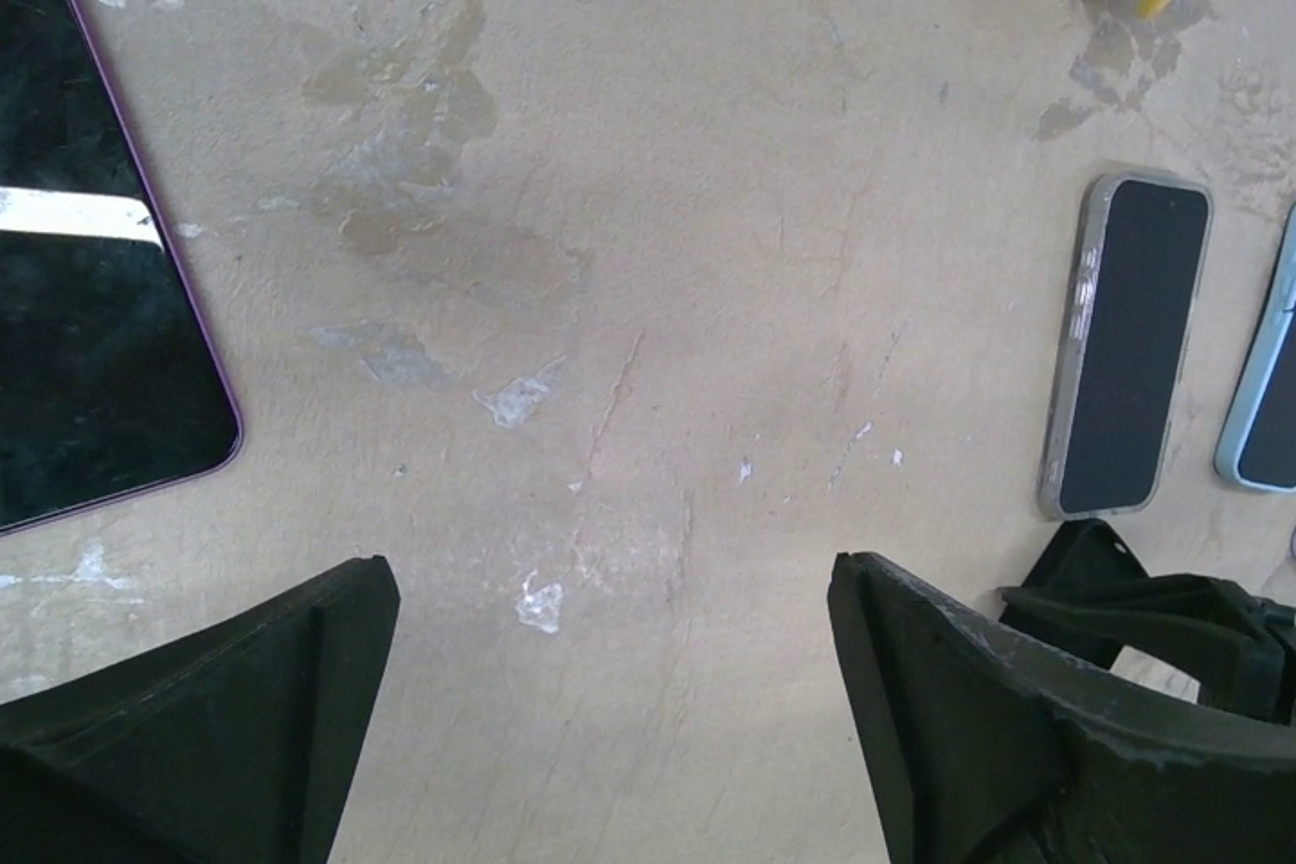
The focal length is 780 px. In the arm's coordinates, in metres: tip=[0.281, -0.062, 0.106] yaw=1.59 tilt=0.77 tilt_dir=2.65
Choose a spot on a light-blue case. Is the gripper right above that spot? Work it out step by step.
Light-blue case: pixel (1271, 328)
Going straight down, the gripper lands at: (491, 468)
Error right in the image ≈ 0.400 m
Error up in the image ≈ 0.037 m
Image right, in the arm's axes = (cos(yaw), sin(yaw)) = (cos(1.59), sin(1.59)) = (-0.019, 1.000)
Image up, in the arm's axes = (-sin(yaw), cos(yaw)) = (-1.000, -0.019)
Move = error right × image right + error up × image up = 0.400 × (-0.019, 1.000) + 0.037 × (-1.000, -0.019) = (-0.045, 0.399) m
New position = tip + move = (0.281, -0.062) + (-0.045, 0.399) = (0.236, 0.337) m
Length of the move = √((-0.045)² + 0.399²) = 0.402 m
Lined up (within 0.02 m)? 0.402 ≥ 0.02, so no
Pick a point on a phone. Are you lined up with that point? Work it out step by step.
Phone: pixel (1145, 224)
Going straight down, the gripper lands at: (491, 468)
Error right in the image ≈ 0.279 m
Error up in the image ≈ 0.083 m
Image right, in the arm's axes = (cos(yaw), sin(yaw)) = (cos(1.59), sin(1.59)) = (-0.019, 1.000)
Image up, in the arm's axes = (-sin(yaw), cos(yaw)) = (-1.000, -0.019)
Move = error right × image right + error up × image up = 0.279 × (-0.019, 1.000) + 0.083 × (-1.000, -0.019) = (-0.088, 0.277) m
New position = tip + move = (0.281, -0.062) + (-0.088, 0.277) = (0.193, 0.215) m
Length of the move = √((-0.088)² + 0.277²) = 0.291 m
Lined up (within 0.02 m)? 0.291 ≥ 0.02, so no
